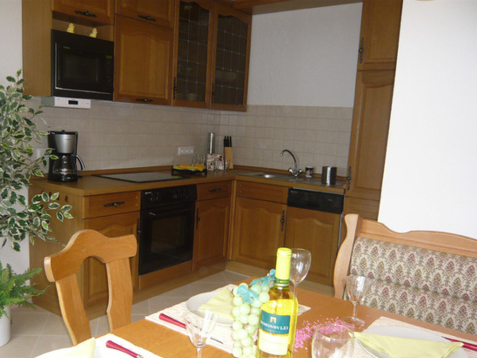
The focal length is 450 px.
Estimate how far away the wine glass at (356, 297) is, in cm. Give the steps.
Edge pixels: (360, 275), (351, 325)
Real span ~ 14.5 cm
Span in the image = sqrt((360 - 351)**2 + (325 - 275)**2) = 51 px
Distance = focal length * real span / span in the image = 450 * 14.5 / 51 = 127.9 cm
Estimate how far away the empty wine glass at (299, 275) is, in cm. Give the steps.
Edge pixels: (301, 248), (296, 296)
Real span ~ 14.7 cm
Span in the image = sqrt((301 - 296)**2 + (296 - 248)**2) = 48 px
Distance = focal length * real span / span in the image = 450 * 14.7 / 48 = 137.8 cm
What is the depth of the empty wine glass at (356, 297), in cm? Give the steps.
Edge pixels: (360, 275), (351, 325)
Real span ~ 14.4 cm
Span in the image = sqrt((360 - 351)**2 + (325 - 275)**2) = 51 px
Distance = focal length * real span / span in the image = 450 * 14.4 / 51 = 127.1 cm
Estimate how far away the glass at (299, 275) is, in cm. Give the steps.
Edge pixels: (300, 248), (295, 296)
Real span ~ 14.8 cm
Span in the image = sqrt((300 - 295)**2 + (296 - 248)**2) = 48 px
Distance = focal length * real span / span in the image = 450 * 14.8 / 48 = 138.8 cm
